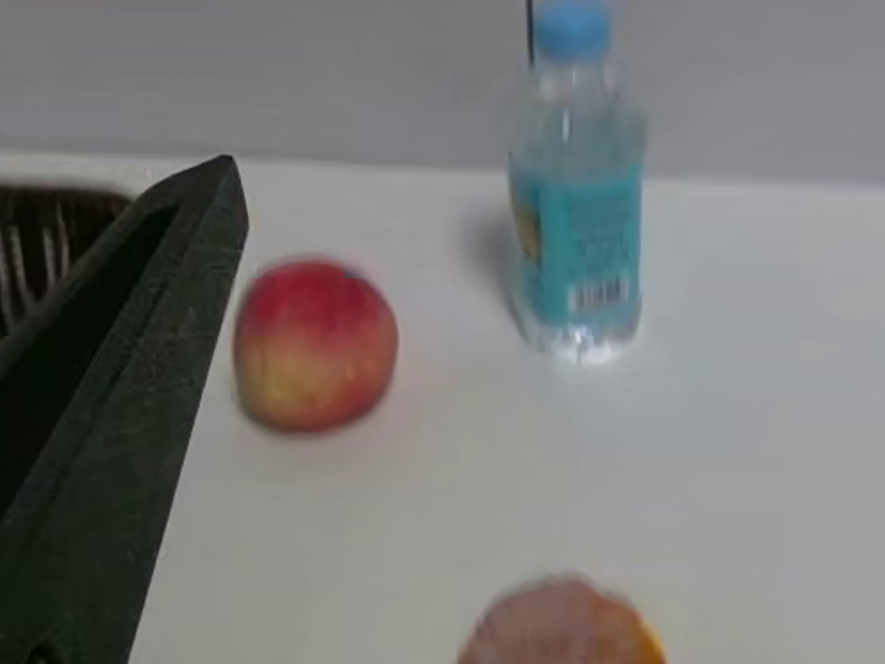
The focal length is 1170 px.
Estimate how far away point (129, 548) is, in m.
0.095
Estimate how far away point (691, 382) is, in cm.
56.5
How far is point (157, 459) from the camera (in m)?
0.102
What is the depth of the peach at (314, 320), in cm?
52.4
